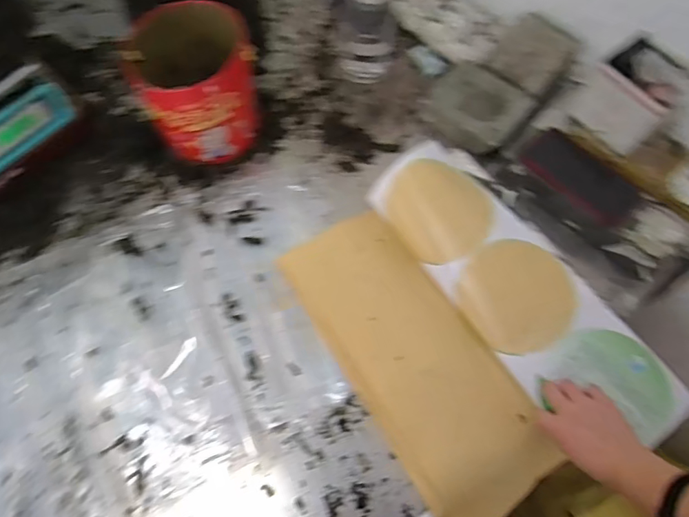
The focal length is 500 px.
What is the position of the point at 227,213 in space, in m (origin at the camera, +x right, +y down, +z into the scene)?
(-0.189, -0.072, 0.789)

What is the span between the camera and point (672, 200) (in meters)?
0.799

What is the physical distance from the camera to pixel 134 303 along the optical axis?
0.720 m

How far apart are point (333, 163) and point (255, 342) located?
32.7 centimetres

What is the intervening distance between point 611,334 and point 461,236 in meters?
0.233

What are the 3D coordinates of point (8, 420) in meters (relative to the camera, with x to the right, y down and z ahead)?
(-0.455, 0.219, 0.640)

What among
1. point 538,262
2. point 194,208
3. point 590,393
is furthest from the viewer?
point 194,208

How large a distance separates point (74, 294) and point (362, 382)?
1.465 feet

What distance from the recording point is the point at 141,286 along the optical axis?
0.732 metres

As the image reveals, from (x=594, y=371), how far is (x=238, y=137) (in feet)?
2.012

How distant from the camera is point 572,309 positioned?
70.5cm

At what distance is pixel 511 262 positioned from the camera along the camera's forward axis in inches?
28.54

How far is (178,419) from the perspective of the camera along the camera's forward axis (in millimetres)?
666

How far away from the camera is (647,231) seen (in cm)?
75.8

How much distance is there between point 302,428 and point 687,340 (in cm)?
62.5

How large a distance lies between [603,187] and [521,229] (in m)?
0.156

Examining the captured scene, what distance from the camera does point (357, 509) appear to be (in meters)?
0.636

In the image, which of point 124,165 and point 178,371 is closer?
point 178,371

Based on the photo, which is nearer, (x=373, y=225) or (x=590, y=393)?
(x=590, y=393)

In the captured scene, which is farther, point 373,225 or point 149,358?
point 373,225

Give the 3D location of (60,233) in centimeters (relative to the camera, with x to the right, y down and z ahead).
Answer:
(-46.1, -4.1, 77.9)

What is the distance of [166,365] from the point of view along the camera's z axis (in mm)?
685

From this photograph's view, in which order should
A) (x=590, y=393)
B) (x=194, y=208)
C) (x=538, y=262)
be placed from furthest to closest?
(x=194, y=208), (x=538, y=262), (x=590, y=393)
